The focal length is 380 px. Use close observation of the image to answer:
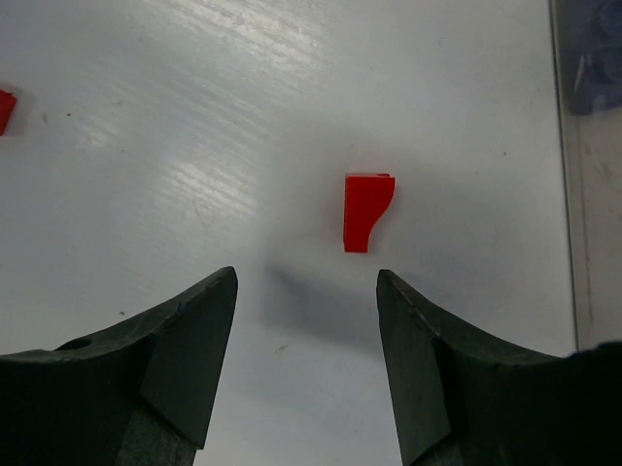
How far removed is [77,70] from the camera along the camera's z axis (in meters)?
0.16

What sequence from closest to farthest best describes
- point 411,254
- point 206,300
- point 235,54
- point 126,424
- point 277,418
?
point 126,424
point 206,300
point 235,54
point 411,254
point 277,418

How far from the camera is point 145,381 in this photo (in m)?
0.07

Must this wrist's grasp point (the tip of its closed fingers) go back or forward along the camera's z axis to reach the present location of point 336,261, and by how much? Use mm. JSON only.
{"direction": "forward", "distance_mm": 28}

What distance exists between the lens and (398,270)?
178 millimetres

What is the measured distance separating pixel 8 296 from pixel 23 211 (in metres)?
0.05

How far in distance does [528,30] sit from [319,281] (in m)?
0.14

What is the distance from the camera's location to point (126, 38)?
0.507 ft

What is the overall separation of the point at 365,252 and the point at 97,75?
5.38 inches

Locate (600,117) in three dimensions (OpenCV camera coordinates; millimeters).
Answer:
(117, -47, 157)

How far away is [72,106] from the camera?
16.2 centimetres

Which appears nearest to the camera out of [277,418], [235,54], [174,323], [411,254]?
[174,323]

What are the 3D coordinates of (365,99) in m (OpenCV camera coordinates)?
(0.020, -0.055, 0.159)

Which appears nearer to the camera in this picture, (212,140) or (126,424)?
(126,424)

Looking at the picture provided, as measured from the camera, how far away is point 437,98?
0.16 m

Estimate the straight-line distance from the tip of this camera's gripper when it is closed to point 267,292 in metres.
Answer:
0.04

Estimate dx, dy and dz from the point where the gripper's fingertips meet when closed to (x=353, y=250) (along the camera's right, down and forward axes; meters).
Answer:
(0.020, -0.010, 0.018)

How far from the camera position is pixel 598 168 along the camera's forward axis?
0.16 m

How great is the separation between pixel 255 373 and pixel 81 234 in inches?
4.22

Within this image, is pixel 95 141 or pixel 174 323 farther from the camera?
pixel 95 141

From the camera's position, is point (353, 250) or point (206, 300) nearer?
point (206, 300)

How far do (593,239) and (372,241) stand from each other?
0.10m

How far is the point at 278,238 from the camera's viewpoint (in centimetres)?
17.5

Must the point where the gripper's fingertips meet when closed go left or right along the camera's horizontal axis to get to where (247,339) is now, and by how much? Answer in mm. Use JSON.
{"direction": "left", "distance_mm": 30}

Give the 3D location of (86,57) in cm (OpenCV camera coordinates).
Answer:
(-9.6, -7.2, 15.7)

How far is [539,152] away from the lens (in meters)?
0.16

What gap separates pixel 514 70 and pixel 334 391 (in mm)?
170
